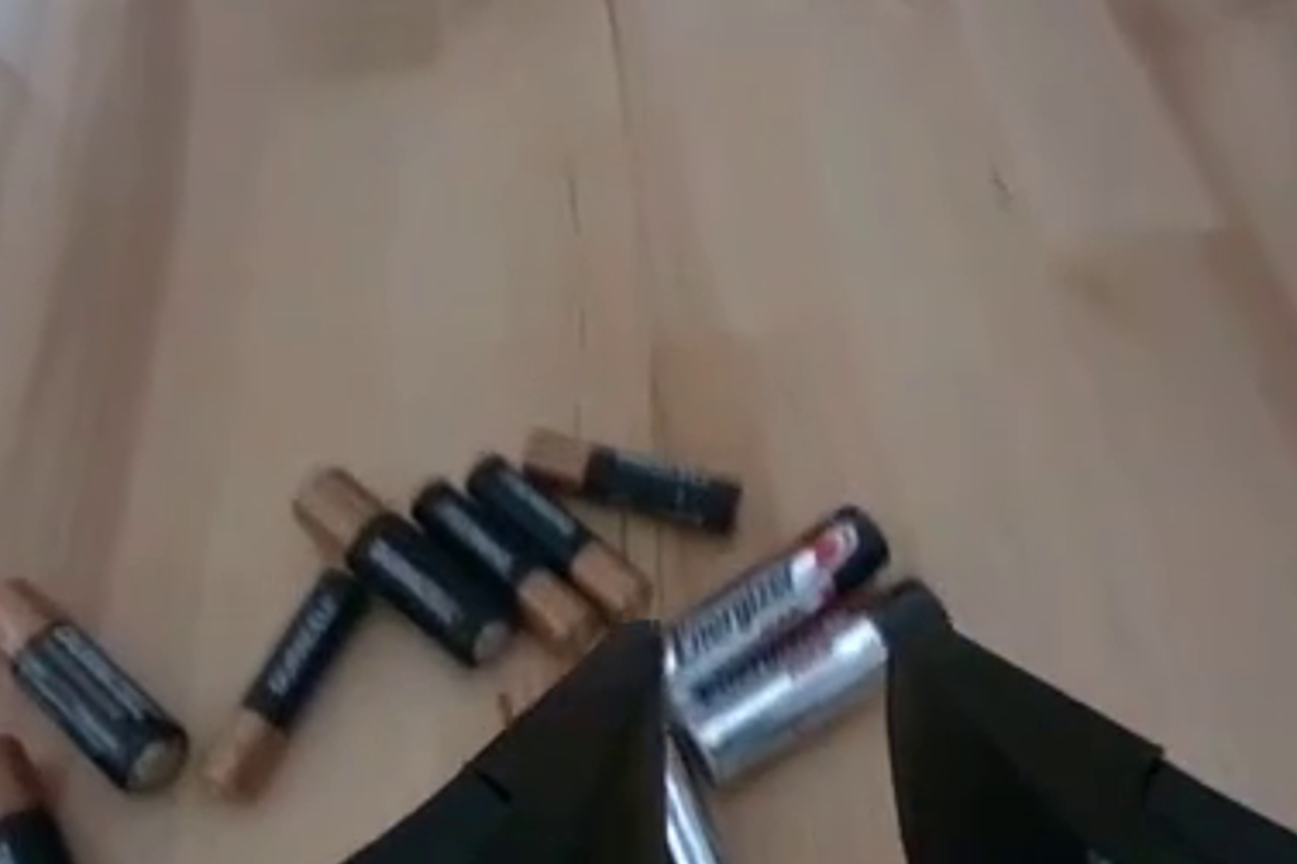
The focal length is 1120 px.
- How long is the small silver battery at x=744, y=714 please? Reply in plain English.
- Looks like 4.9 cm.
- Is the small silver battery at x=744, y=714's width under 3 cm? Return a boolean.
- True
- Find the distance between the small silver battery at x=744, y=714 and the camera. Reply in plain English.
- It's roughly 18.2 cm from the lens.
